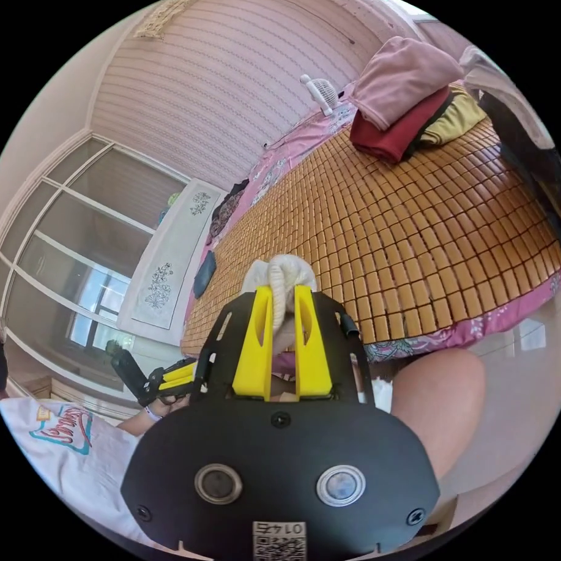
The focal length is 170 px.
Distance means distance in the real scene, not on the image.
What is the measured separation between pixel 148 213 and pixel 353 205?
2.18 m

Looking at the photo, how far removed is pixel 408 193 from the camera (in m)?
0.25

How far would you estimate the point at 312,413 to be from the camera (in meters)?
0.04

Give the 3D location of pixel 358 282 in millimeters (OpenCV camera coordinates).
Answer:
(135, 4, 279)

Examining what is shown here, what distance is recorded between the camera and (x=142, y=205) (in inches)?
60.10

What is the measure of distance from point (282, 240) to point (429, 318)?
0.45 m

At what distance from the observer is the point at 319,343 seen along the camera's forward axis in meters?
0.07

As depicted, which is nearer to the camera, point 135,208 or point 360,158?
point 360,158

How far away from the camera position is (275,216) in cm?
64.8

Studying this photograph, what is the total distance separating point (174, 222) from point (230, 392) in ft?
5.97

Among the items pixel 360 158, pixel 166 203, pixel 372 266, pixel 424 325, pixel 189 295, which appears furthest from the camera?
pixel 166 203

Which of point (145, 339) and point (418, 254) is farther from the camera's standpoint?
point (145, 339)

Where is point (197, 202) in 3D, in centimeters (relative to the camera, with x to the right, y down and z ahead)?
(-91.1, -86.4, 166.8)

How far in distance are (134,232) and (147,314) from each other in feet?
2.86

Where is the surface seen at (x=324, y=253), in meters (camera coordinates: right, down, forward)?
(0.096, -0.059, 0.366)

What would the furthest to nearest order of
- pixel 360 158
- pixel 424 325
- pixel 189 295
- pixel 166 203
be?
pixel 166 203
pixel 189 295
pixel 360 158
pixel 424 325

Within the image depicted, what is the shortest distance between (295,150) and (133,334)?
172.6 cm

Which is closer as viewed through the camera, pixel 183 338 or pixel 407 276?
pixel 407 276

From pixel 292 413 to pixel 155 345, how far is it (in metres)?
1.56

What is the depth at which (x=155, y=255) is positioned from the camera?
124.7 cm

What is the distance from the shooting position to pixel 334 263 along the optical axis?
0.34 meters

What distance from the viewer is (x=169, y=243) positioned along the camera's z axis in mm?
1358

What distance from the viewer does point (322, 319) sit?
87 millimetres
